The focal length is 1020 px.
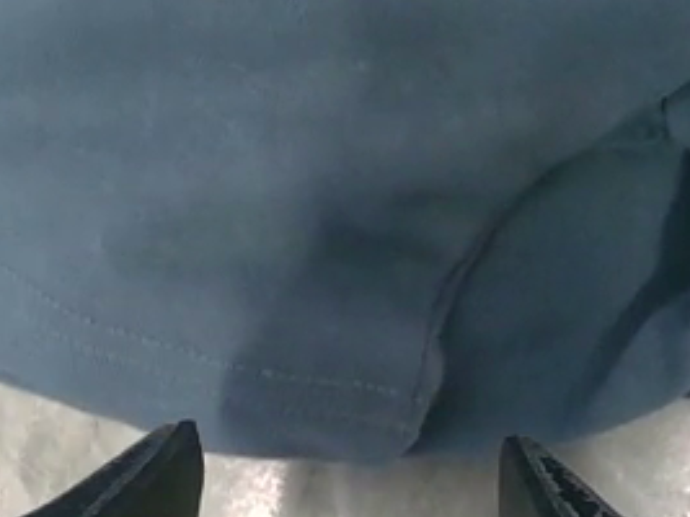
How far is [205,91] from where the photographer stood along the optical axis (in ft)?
0.527

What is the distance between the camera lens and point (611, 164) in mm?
165

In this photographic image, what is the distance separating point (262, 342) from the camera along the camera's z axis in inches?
6.63

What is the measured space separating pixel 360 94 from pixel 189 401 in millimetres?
60

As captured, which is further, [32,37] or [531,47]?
[32,37]

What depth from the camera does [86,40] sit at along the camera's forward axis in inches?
6.45

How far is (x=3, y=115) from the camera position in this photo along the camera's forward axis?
0.173m

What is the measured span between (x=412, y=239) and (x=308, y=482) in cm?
5.1

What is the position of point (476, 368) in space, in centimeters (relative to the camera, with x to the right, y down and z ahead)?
(2.3, 1.9, 17.3)

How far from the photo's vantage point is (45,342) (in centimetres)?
17.8

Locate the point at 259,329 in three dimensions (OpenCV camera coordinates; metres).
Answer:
(-0.014, 0.012, 0.168)

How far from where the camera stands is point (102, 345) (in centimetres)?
17.5

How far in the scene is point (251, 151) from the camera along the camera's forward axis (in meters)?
0.161

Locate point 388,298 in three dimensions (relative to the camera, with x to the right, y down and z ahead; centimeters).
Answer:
(0.7, 0.7, 16.6)

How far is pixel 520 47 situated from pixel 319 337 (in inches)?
2.21

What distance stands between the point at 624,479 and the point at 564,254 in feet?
0.138

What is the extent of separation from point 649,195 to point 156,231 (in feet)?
0.265

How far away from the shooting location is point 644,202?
165mm

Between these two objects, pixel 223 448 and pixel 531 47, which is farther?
pixel 223 448
